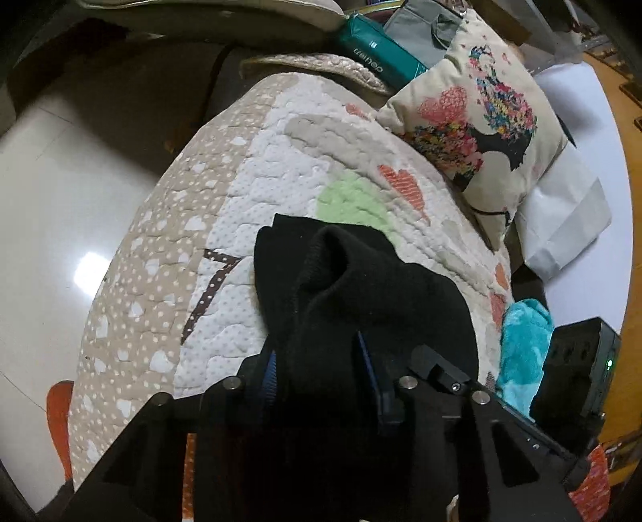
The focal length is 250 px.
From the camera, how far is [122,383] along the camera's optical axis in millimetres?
101

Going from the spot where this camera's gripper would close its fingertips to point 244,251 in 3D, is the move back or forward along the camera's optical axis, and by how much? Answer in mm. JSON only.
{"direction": "forward", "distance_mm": 25}

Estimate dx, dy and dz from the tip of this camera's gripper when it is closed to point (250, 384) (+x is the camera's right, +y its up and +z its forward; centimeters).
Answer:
(-2.4, -0.6, -5.2)

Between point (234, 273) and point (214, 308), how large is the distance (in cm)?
2.6

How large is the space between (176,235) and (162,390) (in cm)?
10.0

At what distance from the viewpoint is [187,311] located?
13.0cm

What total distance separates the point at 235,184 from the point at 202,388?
142 mm

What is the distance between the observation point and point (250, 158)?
0.605 ft

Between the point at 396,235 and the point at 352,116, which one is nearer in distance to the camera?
the point at 396,235

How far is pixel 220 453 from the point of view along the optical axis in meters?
0.047

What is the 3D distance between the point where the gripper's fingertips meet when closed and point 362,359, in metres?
0.039

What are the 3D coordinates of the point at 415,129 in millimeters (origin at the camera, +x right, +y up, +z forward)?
(149, 221, 321)

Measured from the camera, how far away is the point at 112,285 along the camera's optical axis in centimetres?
13.3

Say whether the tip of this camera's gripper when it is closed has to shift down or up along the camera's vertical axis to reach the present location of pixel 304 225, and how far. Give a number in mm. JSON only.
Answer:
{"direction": "up", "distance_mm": 67}

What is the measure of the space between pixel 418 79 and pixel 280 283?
385 mm

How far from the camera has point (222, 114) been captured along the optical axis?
0.734ft

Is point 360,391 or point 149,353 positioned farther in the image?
point 149,353

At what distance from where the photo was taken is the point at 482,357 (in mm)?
323

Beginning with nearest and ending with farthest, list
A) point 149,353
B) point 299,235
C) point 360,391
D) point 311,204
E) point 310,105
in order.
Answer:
1. point 360,391
2. point 149,353
3. point 299,235
4. point 311,204
5. point 310,105

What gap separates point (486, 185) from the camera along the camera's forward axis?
0.341 meters

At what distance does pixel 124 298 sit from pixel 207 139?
16.2cm

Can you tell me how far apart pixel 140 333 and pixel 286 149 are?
0.187m

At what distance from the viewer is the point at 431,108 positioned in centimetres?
28.9

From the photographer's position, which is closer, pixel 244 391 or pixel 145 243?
pixel 244 391

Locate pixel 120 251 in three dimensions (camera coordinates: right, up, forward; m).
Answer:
(-0.160, 0.014, 0.149)

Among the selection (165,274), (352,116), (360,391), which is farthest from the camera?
(352,116)

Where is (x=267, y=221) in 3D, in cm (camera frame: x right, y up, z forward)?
(-3.8, 3.5, 17.0)
